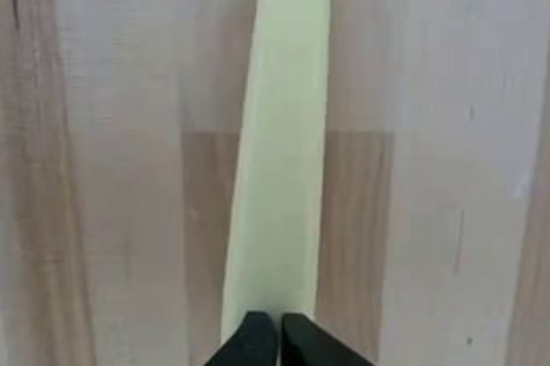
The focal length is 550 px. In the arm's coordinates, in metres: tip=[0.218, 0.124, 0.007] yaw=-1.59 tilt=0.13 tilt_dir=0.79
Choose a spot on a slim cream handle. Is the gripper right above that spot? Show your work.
Slim cream handle: at (282, 159)
Going straight down, the gripper lands at: (277, 312)
Offset right in the picture ≈ 0.000 m
Offset up in the picture ≈ 0.036 m
Picture right, in the arm's axes = (cos(yaw), sin(yaw)) = (cos(-1.59), sin(-1.59)) = (-0.019, -1.000)
Picture up, in the arm's axes = (-sin(yaw), cos(yaw)) = (1.000, -0.019)
Move = offset right × picture right + offset up × picture up = 0.000 × (-0.019, -1.000) + 0.036 × (1.000, -0.019) = (0.036, -0.001) m
Goal = tip + move = (0.218, 0.124) + (0.036, -0.001) = (0.254, 0.123) m
Length of the move = √(0.036² + (-0.001)²) = 0.036 m
Lined up (within 0.02 m)? 0.036 ≥ 0.02, so no
